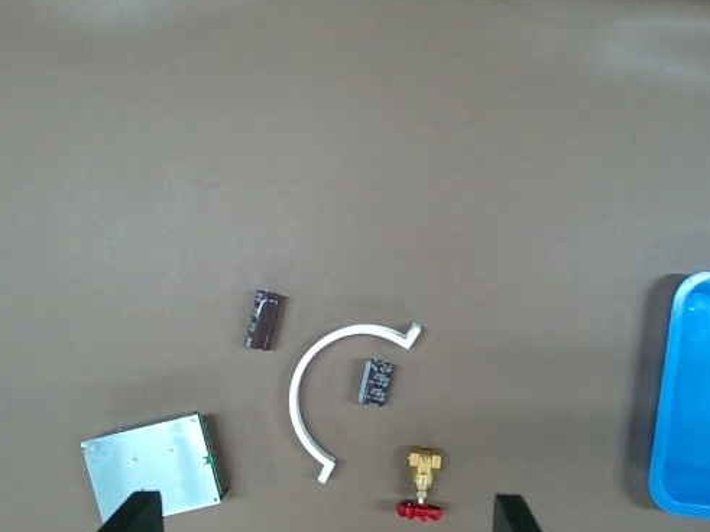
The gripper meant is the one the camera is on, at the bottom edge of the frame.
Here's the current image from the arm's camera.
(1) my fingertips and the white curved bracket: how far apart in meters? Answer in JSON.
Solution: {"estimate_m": 0.43}
